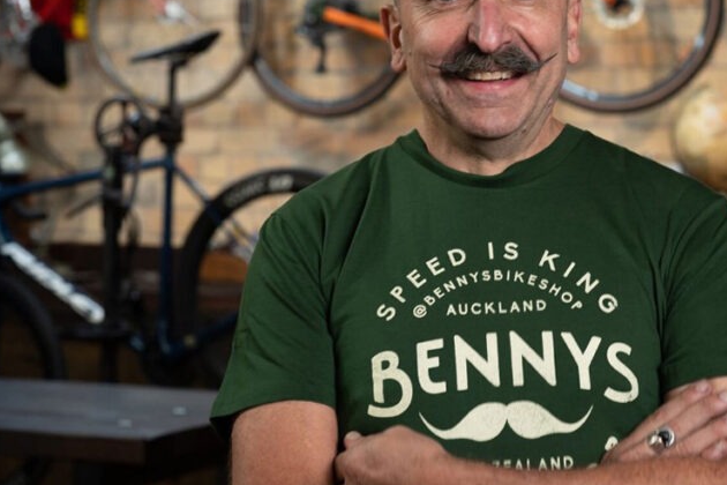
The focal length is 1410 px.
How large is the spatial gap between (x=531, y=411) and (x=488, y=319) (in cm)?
12

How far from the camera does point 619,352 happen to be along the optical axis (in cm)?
164

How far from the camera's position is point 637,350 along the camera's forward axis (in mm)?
1643

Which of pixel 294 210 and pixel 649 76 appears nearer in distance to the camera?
pixel 294 210

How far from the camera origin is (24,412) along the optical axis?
3044 mm

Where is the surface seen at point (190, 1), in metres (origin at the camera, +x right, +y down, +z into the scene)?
(-0.68, -0.95, 5.56)

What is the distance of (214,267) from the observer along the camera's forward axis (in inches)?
203

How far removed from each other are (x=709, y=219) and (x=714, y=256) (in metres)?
0.05

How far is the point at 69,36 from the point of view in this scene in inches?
226

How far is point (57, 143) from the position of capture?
19.1ft

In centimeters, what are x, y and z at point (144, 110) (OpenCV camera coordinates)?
(-77, -47, 501)

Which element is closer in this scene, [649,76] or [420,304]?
[420,304]

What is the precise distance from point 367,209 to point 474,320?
0.70ft

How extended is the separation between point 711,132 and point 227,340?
1747 millimetres

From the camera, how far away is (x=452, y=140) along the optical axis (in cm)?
179

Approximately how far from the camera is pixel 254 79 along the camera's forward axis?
18.2 ft

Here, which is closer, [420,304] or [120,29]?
[420,304]

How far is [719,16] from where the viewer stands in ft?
15.6

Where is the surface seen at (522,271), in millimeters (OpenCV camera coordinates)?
(189, 35, 1671)

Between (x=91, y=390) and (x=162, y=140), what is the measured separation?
155 centimetres

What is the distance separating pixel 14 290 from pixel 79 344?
350 millimetres
